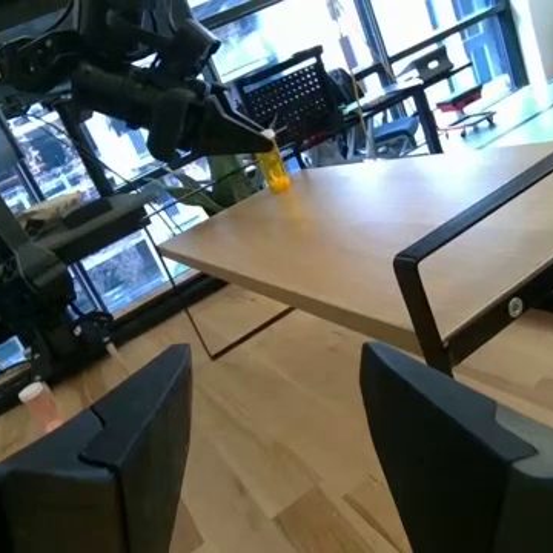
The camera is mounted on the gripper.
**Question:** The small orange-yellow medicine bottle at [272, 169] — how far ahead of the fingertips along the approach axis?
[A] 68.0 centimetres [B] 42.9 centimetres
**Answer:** [B] 42.9 centimetres

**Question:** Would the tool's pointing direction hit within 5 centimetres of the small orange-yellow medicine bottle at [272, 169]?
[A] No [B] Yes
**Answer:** [B] Yes

